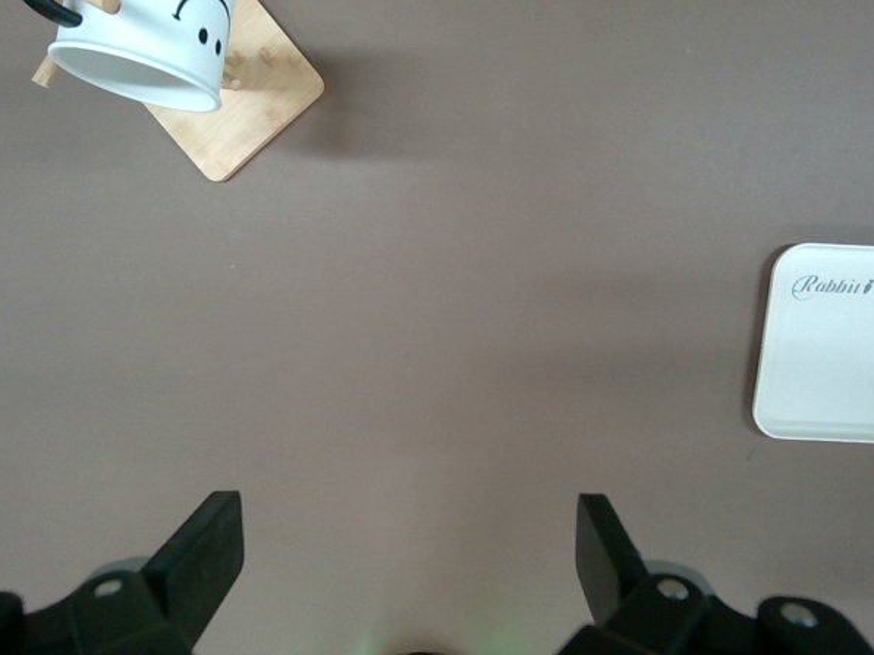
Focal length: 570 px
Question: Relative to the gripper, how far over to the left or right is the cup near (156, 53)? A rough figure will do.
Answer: 15 cm left

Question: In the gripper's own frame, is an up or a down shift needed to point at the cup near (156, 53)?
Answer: up

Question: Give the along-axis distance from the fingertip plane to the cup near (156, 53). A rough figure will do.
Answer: 17 cm

